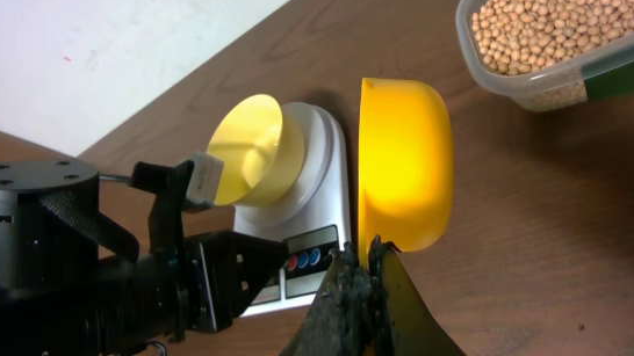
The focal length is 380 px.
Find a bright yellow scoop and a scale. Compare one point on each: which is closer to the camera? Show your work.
Bright yellow scoop: at (405, 154), depth: about 11.0 cm
Scale: at (304, 220), depth: about 36.6 cm
Compare the depths: 11.0 < 36.6
Answer: bright yellow scoop
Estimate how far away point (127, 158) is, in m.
0.76
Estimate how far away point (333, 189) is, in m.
0.36
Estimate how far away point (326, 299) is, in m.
0.07
